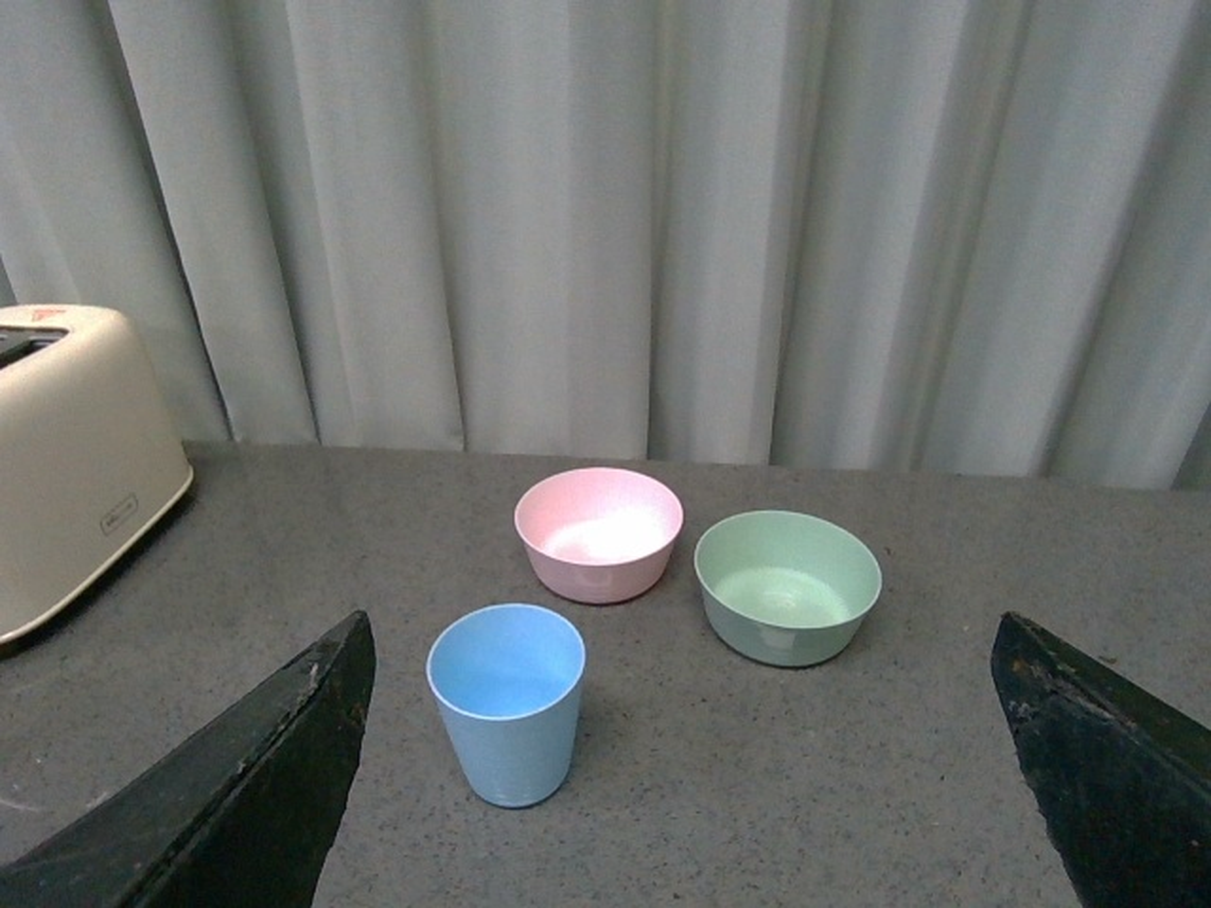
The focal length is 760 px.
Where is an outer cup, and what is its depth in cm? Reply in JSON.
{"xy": [506, 666], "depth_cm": 41.1}
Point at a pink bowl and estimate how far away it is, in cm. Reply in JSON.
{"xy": [598, 528], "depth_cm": 58.6}
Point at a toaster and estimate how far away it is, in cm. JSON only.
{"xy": [95, 468], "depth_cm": 52.0}
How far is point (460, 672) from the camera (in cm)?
39.1
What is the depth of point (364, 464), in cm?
68.3
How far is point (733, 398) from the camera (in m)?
0.663
